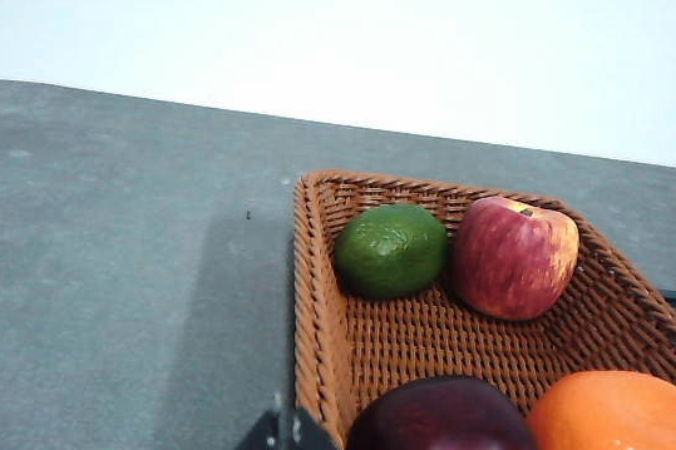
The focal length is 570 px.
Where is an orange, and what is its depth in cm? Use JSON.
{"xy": [602, 426], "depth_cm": 21.2}
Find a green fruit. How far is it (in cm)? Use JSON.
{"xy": [390, 248], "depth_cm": 33.1}
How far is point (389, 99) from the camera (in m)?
0.696
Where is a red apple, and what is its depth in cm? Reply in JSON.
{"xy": [516, 248], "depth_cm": 32.4}
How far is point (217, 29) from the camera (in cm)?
65.3
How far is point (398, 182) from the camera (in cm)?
40.0
